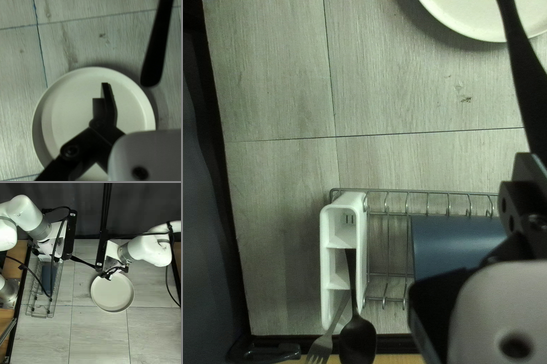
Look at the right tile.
farther from camera (the fork at (321,348) vs the spot at (485,294)): the fork at (321,348)
camera depth of the dark blue cup at (457,242): 40.5 centimetres
the spot at (414,256) distance to camera: 40.7 centimetres
Euclidean distance the white caddy at (362,232) to the fork at (321,348): 13.8 centimetres
